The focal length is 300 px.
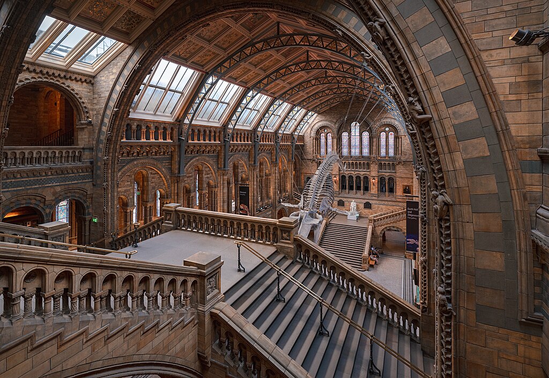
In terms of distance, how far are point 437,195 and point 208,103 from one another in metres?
18.1

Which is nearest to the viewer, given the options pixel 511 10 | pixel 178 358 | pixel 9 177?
pixel 511 10

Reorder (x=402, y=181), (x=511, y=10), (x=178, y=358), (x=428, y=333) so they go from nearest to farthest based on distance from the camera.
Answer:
(x=511, y=10) < (x=178, y=358) < (x=428, y=333) < (x=402, y=181)

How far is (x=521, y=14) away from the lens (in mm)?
3217

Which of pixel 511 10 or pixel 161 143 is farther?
pixel 161 143

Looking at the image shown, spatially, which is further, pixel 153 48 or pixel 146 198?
pixel 146 198

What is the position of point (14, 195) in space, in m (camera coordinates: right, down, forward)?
(-9.17, 0.24, 10.68)

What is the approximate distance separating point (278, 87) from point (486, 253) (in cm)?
2181

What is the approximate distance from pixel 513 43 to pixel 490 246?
2.19 m

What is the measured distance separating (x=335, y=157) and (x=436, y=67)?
24.2 metres

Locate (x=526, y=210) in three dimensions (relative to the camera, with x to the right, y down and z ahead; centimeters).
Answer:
(263, 23, 316)

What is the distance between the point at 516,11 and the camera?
10.6ft

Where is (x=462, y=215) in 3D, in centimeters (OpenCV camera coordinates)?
(215, 30, 346)

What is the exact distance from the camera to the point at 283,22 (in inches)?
549

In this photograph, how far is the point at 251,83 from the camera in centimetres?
2027

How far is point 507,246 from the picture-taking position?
327 centimetres

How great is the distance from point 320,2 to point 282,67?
11.5m

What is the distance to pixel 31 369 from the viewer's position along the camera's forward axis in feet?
9.80

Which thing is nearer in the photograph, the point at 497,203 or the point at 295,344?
the point at 497,203

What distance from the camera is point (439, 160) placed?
11.7ft

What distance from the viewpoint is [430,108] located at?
3559mm

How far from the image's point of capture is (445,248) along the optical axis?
3.65 meters

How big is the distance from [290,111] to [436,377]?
27846 millimetres
